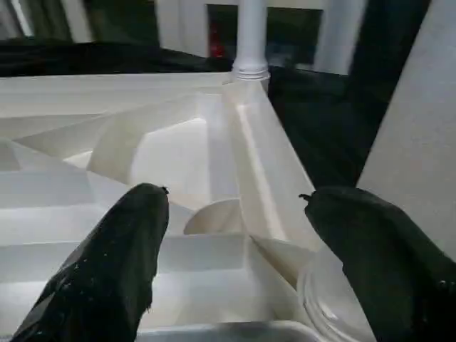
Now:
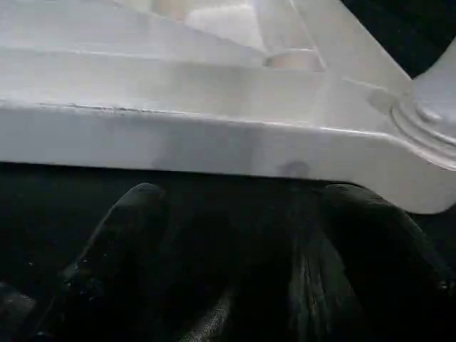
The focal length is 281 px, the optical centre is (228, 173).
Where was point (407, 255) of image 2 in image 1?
on the gripper
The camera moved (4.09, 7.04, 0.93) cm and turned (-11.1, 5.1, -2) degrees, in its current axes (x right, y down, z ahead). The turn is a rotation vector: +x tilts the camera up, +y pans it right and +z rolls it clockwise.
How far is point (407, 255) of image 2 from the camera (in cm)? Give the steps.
Match in image 1: it moves with the camera, so can't triangulate
Estimated depth: about 6.5 cm
